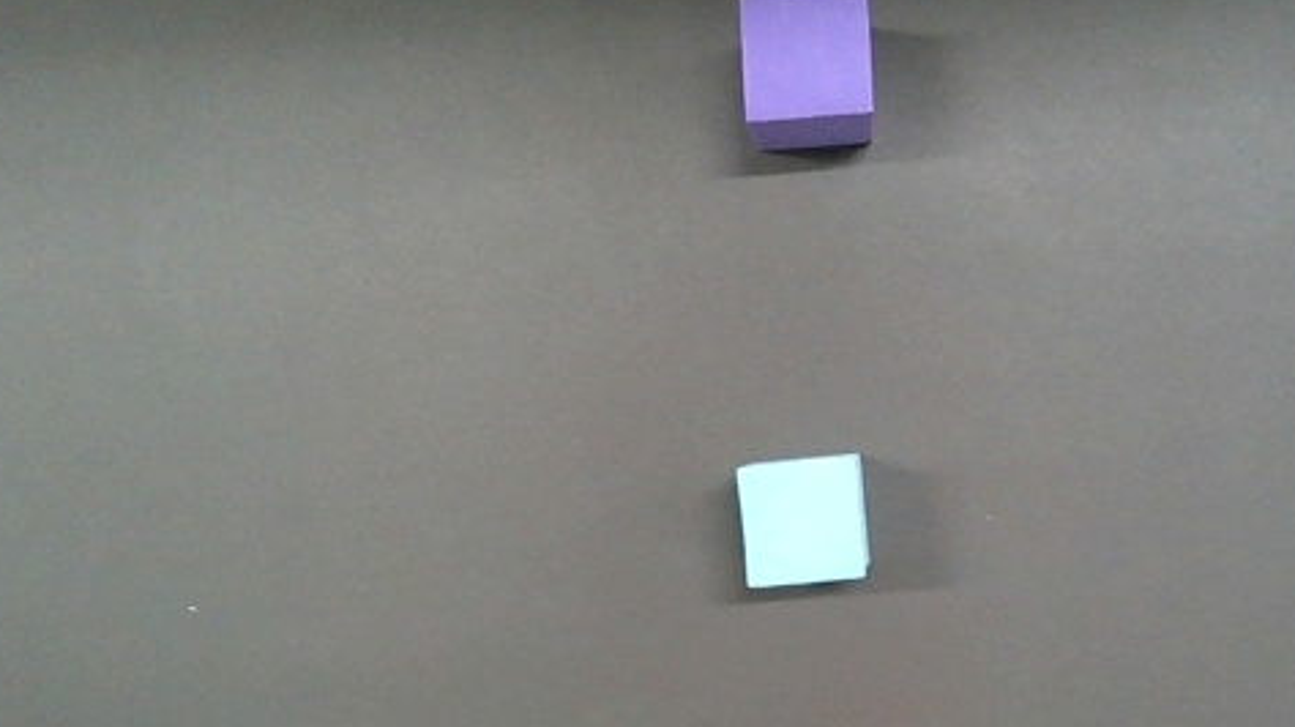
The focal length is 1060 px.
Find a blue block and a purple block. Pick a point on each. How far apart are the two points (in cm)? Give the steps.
Blue block: pixel (807, 537), depth ≈ 52.7 cm
Purple block: pixel (807, 36), depth ≈ 50.2 cm
Difference in the image plane ≈ 23.9 cm
Depth difference = 52.7 − 50.2 = 2.5 cm
Distance = √(difference in the image plane² + depth difference²) = √(23.9² + 2.5²) = 24.0 cm
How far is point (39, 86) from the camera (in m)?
0.595
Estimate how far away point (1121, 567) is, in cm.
57.1
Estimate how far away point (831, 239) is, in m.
0.566
